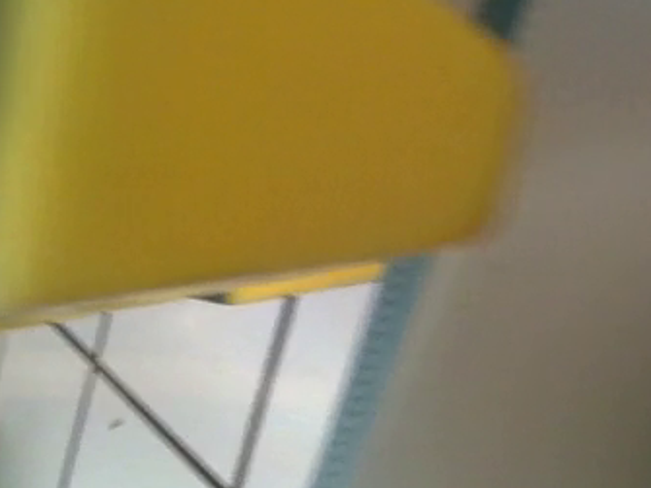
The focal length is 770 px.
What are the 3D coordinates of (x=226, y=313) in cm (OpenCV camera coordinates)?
(-2.8, 2.0, 21.8)

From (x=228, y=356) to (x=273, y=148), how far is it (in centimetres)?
16.9

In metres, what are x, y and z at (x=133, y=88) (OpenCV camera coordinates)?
(-0.012, -0.009, 0.047)

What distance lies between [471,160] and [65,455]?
0.267m

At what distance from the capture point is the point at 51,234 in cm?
4.6

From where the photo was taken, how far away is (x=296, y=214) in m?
0.053

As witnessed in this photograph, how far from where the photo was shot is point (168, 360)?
239mm

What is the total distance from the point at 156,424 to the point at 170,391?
12mm

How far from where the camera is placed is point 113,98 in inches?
1.82

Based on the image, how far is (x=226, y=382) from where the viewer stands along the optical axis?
0.213m

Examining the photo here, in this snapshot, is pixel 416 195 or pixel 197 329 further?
pixel 197 329

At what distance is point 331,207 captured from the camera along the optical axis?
53 mm

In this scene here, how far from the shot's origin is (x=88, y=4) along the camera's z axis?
1.77 inches

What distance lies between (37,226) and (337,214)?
19 mm

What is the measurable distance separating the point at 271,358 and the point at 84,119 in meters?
0.158

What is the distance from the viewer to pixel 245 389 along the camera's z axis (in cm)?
20.5

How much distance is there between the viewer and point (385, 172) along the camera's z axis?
0.053 meters

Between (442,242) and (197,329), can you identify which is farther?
(197,329)

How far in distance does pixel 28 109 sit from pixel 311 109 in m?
0.018

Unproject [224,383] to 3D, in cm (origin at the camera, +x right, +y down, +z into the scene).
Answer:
(-2.8, 3.9, 21.3)
